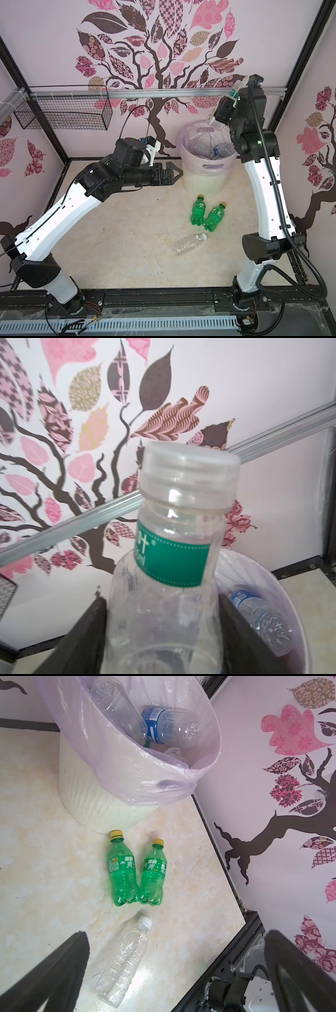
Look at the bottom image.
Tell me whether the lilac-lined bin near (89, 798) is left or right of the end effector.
Left.
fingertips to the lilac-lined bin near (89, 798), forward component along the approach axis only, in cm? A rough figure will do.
~28 cm.
